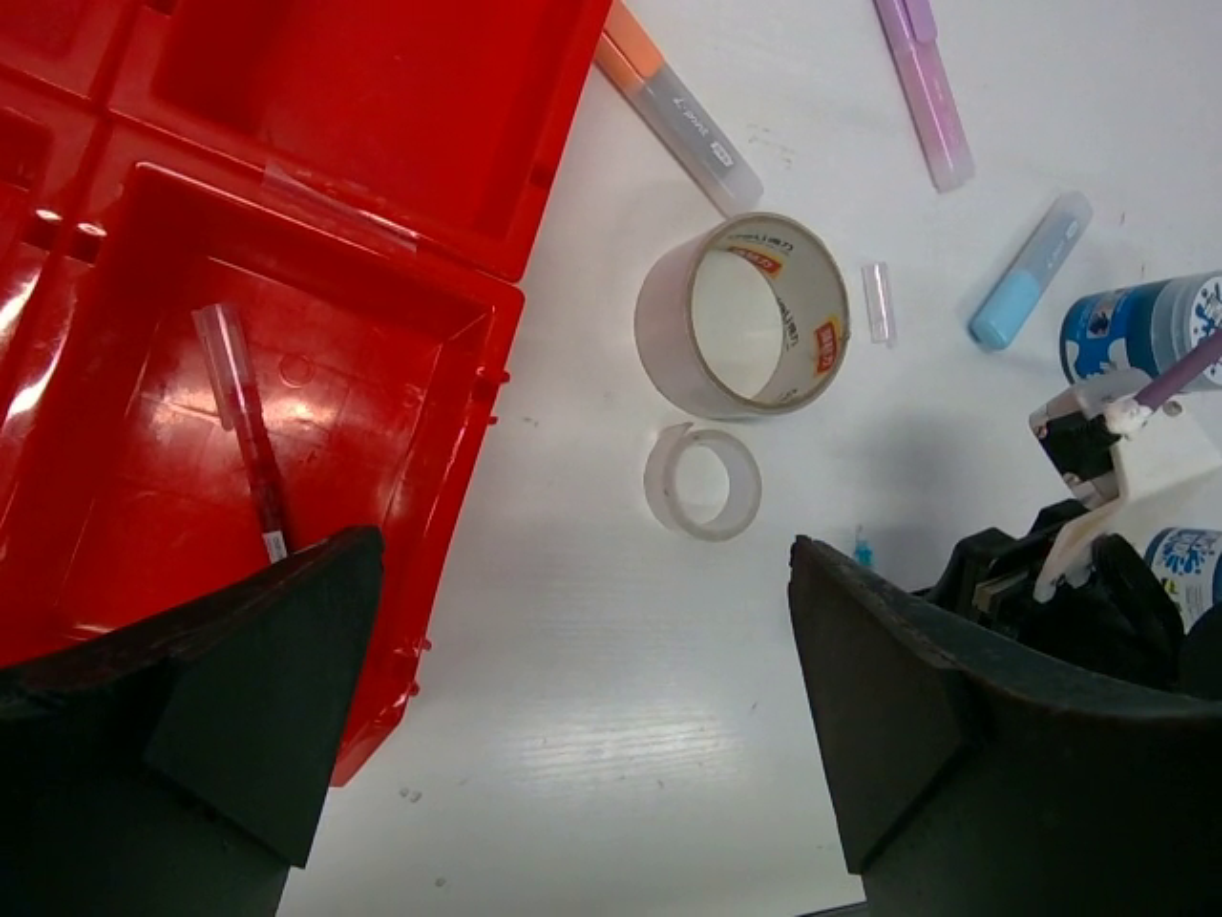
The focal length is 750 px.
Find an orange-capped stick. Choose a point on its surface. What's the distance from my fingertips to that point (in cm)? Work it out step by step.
Where the fingertips would meet: at (580, 549), depth ≈ 14.9 cm
Orange-capped stick: at (678, 119), depth ≈ 32.9 cm
Forward = object depth - fingertip depth = 32.9 - 14.9 = 18.0 cm
Right of the fingertips ≈ 3.6 cm
Down from the fingertips ≈ -16.9 cm
Distance = √(forward² + right² + down²) = √(18.0² + 3.6² + (-16.9)²) = 25.0 cm
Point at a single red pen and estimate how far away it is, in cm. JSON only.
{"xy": [251, 446], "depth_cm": 27.1}
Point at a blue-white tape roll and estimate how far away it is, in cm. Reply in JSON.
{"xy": [1146, 331], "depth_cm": 39.9}
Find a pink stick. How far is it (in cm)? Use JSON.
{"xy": [921, 86], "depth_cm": 38.7}
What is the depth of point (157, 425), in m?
0.262
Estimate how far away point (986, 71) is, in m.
0.418
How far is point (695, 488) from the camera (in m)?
0.346
